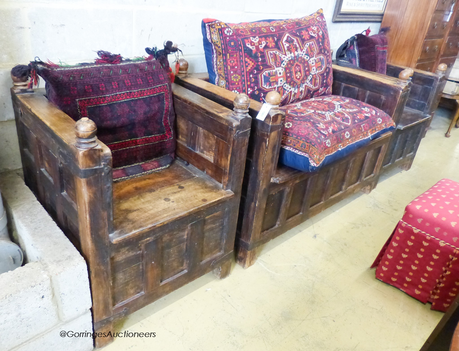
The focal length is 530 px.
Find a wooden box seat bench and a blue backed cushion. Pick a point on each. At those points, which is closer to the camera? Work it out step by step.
Wooden box seat bench: at (143, 207), depth ≈ 202.3 cm
Blue backed cushion: at (328, 130), depth ≈ 245.0 cm
Comparison: 202.3 < 245.0
Closer to the camera: wooden box seat bench
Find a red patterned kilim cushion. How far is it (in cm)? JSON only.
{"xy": [120, 109], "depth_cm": 210.2}
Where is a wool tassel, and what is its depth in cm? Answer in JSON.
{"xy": [108, 58], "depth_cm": 217.1}
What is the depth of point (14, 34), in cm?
207.8
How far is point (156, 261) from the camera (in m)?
2.05
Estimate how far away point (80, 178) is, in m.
1.72
